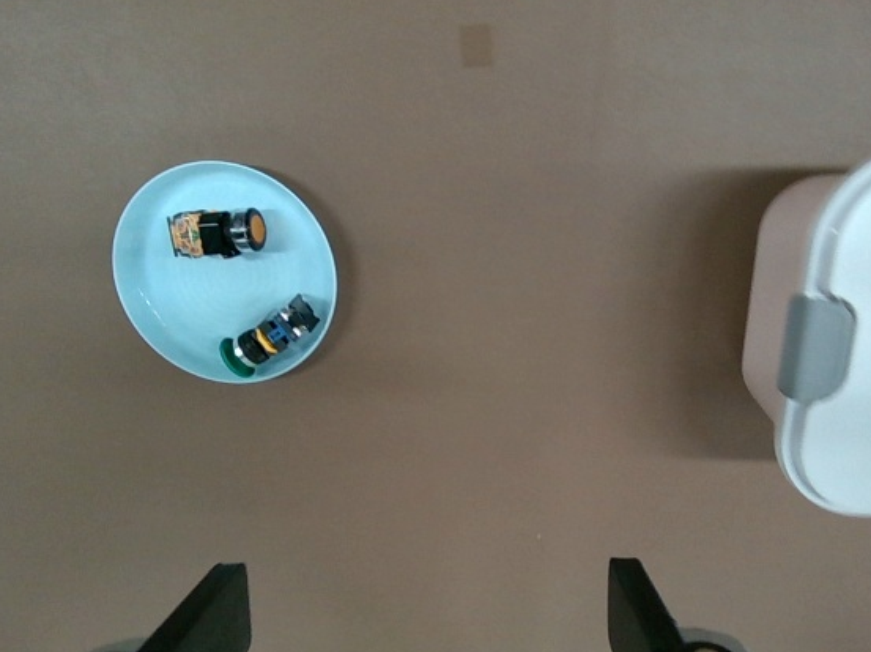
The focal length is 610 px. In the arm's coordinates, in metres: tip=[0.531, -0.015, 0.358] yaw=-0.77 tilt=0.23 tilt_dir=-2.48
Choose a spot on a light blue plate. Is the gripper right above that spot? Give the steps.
Light blue plate: at (185, 304)
Spot straight below the gripper: (472, 280)
Offset right in the picture ≈ -0.248 m
Offset up in the picture ≈ -0.017 m
Picture right, in the arm's axes = (cos(yaw), sin(yaw)) = (cos(-0.77), sin(-0.77)) = (0.718, -0.696)
Picture up, in the arm's axes = (-sin(yaw), cos(yaw)) = (0.696, 0.718)
Move = offset right · picture right + offset up · picture up = -0.248 · (0.718, -0.696) + (-0.017) · (0.696, 0.718) = (-0.190, 0.160) m
New position = tip + move = (0.531, -0.015) + (-0.190, 0.160) = (0.341, 0.145) m
Length of the move = √((-0.190)² + 0.160²) = 0.248 m
Lined up (within 0.02 m)? 0.248 ≥ 0.02, so no
